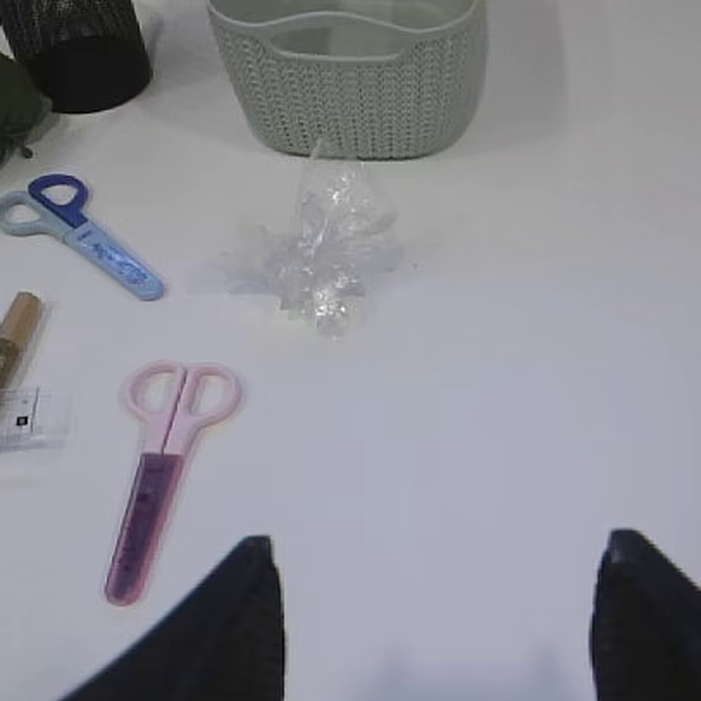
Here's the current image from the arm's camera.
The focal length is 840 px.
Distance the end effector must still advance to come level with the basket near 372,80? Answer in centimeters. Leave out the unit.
39.3
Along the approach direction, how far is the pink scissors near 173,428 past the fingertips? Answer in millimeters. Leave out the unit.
254
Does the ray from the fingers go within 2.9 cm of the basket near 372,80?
no
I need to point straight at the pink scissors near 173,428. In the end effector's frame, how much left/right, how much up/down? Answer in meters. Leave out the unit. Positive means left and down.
(+0.118, +0.111)
